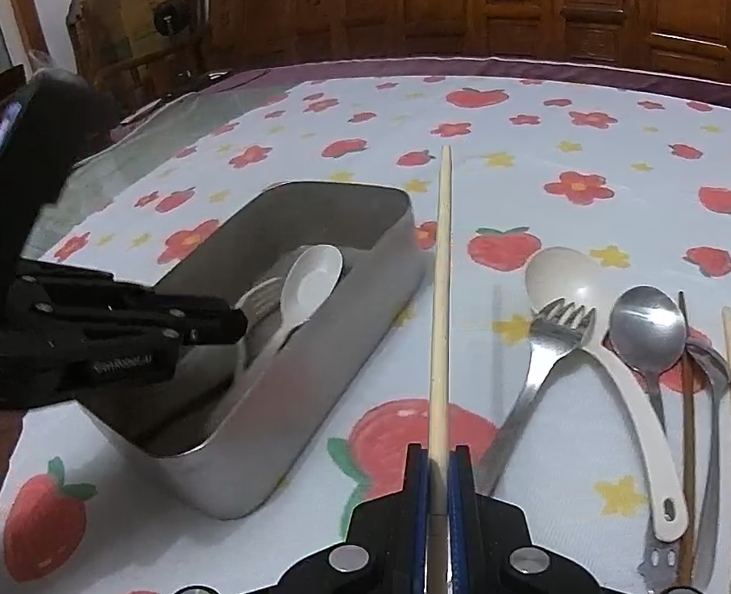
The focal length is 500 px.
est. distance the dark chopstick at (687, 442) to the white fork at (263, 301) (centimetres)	26
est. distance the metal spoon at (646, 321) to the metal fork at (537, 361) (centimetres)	6
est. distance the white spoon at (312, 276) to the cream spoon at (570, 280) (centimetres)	16
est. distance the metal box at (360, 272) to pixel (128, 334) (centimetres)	12
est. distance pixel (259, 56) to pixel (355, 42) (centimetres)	47
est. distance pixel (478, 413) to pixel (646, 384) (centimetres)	9
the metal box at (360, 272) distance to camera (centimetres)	25
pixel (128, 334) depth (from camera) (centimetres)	16
